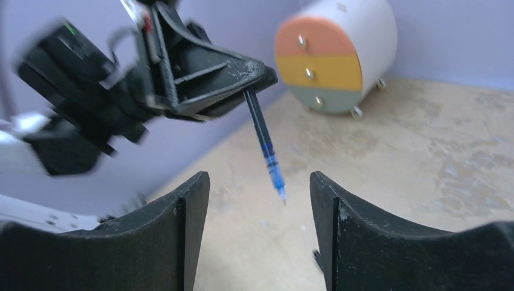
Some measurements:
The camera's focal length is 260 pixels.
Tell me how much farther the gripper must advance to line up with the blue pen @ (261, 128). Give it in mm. Something like 60 mm.
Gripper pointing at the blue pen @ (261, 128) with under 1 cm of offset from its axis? No
